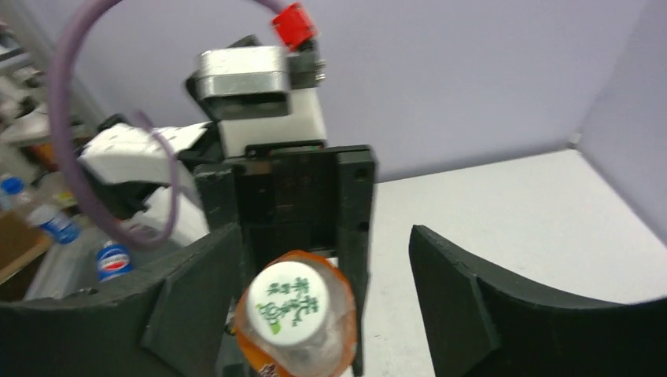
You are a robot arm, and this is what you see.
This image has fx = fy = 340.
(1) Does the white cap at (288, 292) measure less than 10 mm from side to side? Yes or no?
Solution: No
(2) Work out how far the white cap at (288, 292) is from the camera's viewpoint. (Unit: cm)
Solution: Approximately 11.8 cm
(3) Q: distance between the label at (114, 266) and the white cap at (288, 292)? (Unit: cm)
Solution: Approximately 75.5 cm
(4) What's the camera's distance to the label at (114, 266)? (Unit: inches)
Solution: Approximately 28.2 in
